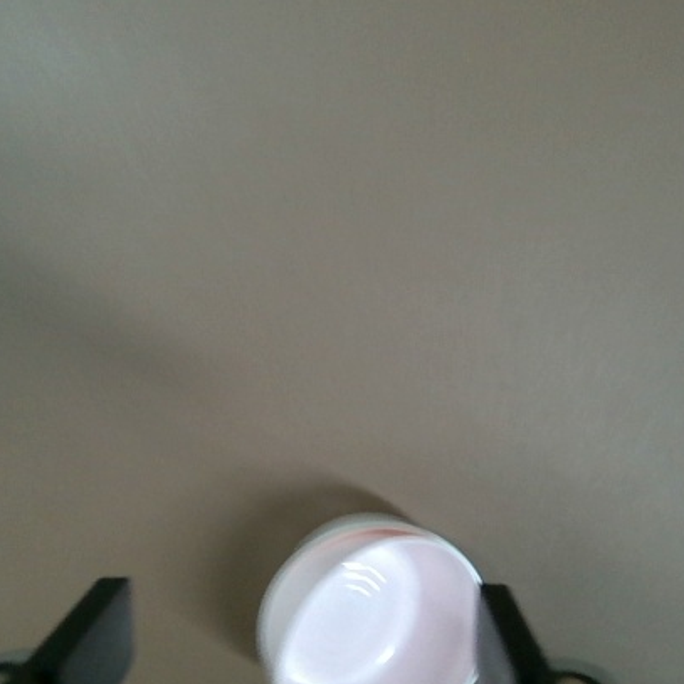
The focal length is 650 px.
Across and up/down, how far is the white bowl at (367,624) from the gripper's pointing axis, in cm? 2.1 centimeters right, 7.4 centimeters down
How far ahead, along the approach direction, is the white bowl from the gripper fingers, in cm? about 15.6 centimeters
